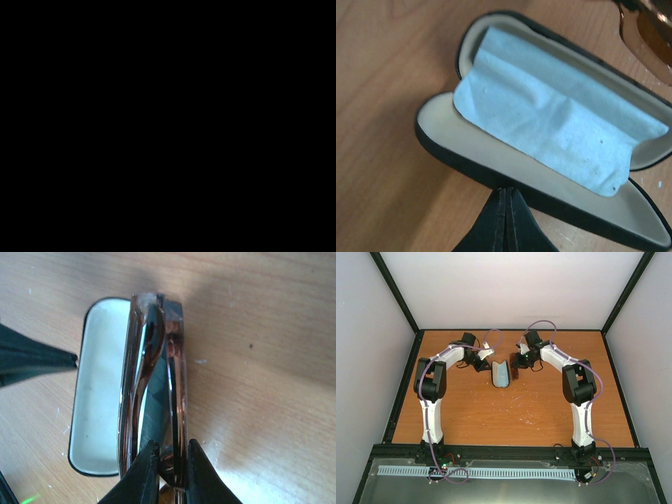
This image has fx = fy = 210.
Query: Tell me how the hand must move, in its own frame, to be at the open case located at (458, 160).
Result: 21 mm to the left; 19 mm up; 5 mm forward
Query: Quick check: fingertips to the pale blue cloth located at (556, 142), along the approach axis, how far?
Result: 54 mm
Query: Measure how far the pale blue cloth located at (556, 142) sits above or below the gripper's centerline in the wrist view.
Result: 2 mm up
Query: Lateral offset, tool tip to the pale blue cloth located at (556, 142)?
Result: 36 mm to the right
